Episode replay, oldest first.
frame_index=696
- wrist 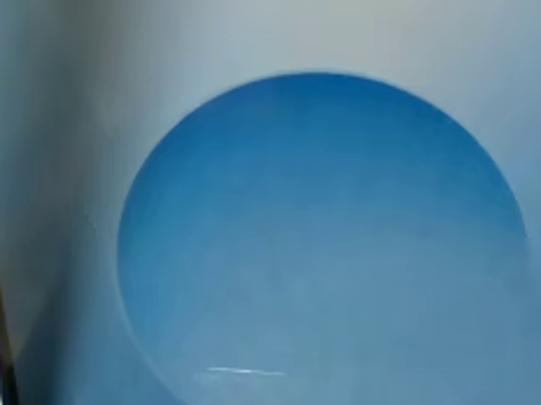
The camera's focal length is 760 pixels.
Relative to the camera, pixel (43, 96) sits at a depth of 8 cm.
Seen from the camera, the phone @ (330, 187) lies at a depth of 8 cm.
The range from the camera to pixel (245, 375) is 9 cm.
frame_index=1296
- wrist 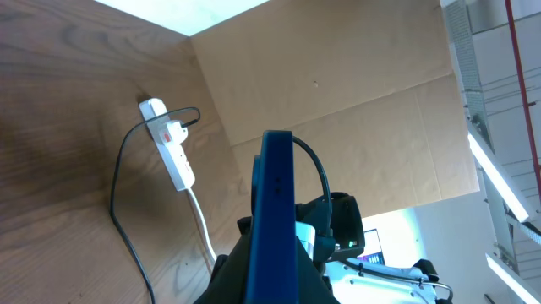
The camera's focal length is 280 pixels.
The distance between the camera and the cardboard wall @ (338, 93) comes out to 90 cm.
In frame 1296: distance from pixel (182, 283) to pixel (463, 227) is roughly 422 cm
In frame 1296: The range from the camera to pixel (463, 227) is 365 cm.
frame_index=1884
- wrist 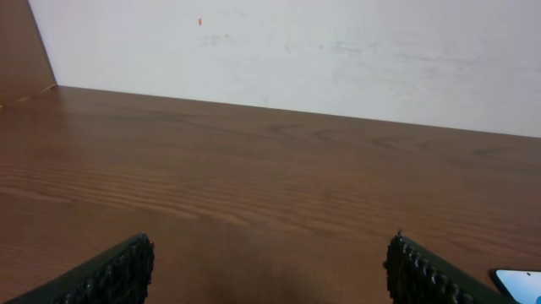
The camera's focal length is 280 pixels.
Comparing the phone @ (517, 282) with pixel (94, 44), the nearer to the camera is the phone @ (517, 282).
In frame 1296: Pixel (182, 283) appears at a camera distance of 53 cm.
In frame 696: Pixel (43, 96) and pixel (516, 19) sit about 5 cm from each other.
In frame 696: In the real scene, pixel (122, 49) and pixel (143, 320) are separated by 3 cm, point to point.
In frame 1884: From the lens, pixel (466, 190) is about 41 cm away.
